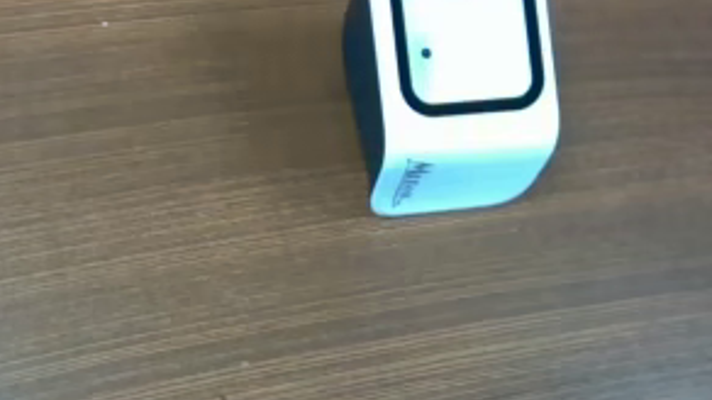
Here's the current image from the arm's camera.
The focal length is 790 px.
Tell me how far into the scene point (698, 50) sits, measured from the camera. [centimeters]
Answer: Estimated at 52.6 cm.
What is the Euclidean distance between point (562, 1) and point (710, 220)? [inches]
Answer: Roughly 6.2 in.
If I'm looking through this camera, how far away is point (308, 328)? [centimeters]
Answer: Close to 38.8 cm.
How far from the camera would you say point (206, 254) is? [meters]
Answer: About 0.391 m from the camera.
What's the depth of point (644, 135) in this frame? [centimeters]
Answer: About 48.8 cm.
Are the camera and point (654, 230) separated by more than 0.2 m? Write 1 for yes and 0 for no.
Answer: 1
